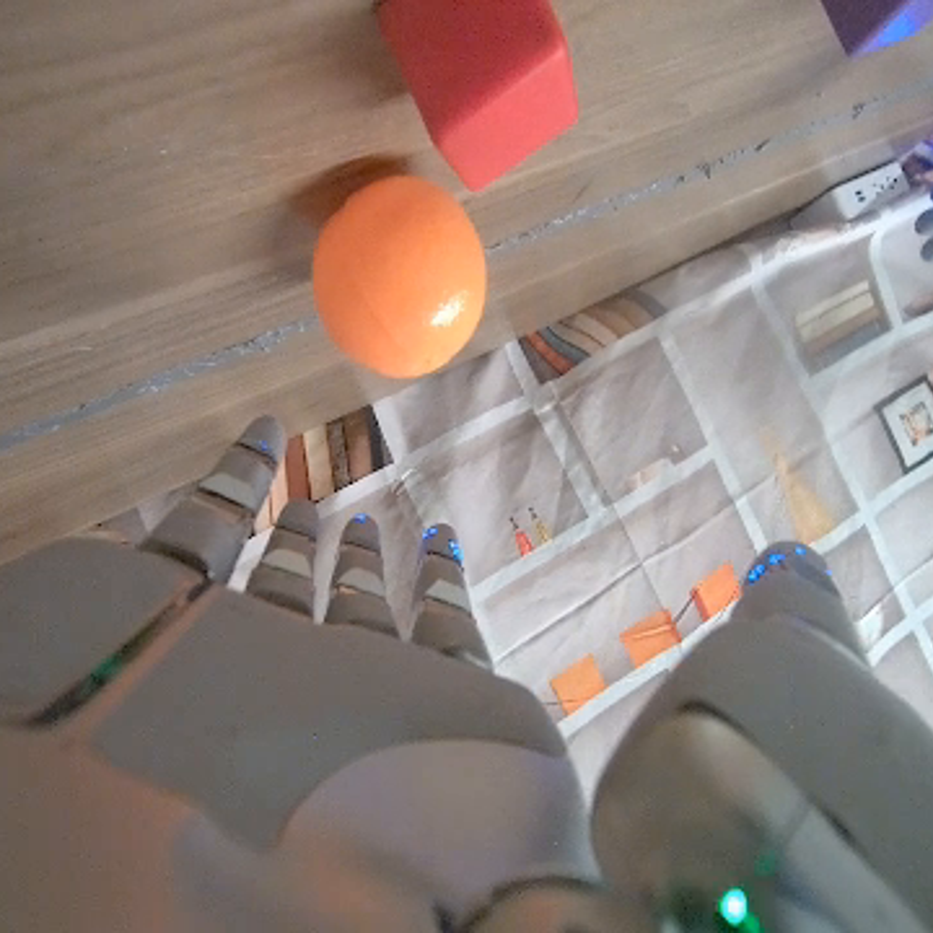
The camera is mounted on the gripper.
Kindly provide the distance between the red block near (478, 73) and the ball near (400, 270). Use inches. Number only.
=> 2.9
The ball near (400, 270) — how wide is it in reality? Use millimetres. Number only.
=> 71
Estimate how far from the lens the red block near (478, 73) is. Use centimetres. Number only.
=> 15.1
